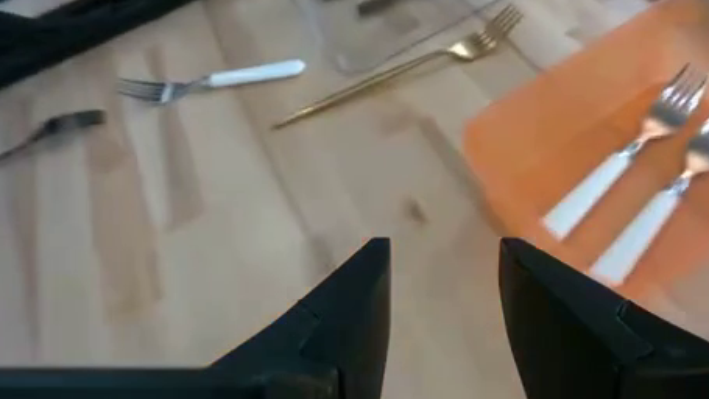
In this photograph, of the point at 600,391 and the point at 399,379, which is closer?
the point at 600,391

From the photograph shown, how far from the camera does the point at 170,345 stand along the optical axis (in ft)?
1.086

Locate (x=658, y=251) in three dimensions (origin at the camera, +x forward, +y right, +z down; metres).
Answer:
(0.272, 0.173, 0.030)

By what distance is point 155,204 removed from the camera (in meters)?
0.401

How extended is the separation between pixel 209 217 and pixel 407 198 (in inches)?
5.72

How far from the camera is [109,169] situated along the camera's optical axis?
43.7cm

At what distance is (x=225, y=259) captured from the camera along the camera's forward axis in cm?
35.5

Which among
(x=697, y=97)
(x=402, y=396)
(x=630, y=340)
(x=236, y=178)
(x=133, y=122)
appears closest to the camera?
(x=630, y=340)

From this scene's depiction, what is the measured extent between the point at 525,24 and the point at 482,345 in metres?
0.267

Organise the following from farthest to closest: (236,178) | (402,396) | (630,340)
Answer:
(236,178) → (402,396) → (630,340)

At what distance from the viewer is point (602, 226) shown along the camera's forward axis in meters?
0.289

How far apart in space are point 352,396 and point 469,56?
368mm

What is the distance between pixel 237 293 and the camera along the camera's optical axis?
0.338 meters

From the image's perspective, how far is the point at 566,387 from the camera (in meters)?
0.075

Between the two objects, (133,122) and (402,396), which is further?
(133,122)

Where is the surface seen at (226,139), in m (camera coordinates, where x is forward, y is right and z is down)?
(0.420, -0.102, -0.049)

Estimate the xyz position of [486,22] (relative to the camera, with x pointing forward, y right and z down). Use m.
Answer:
(0.412, 0.112, -0.150)

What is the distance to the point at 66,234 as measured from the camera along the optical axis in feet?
1.341

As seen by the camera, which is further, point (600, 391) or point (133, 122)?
point (133, 122)

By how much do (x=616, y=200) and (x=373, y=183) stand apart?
0.159m

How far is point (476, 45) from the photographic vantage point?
39.7cm

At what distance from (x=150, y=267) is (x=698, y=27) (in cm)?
39.7

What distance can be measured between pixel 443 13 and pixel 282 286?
0.890 ft
